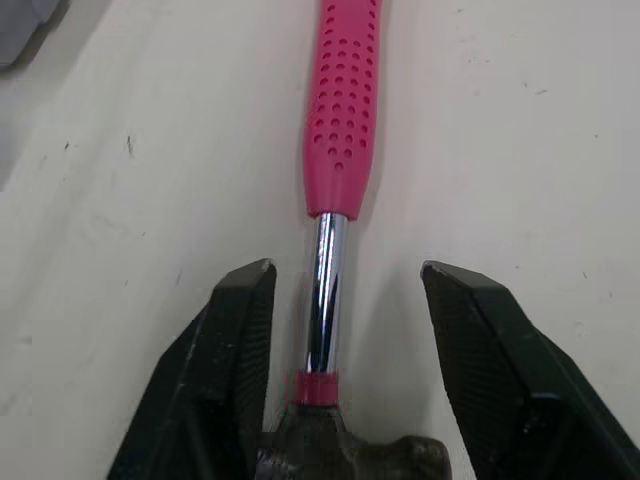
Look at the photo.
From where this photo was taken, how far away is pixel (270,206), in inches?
It's about 4.7in away.
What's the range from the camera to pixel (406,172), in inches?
Looks like 4.8in.
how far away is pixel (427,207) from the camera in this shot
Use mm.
About 121mm.
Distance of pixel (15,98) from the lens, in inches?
Looks like 5.0in.
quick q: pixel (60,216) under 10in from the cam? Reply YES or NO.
YES
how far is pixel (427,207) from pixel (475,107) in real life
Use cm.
They're about 4.0cm apart.
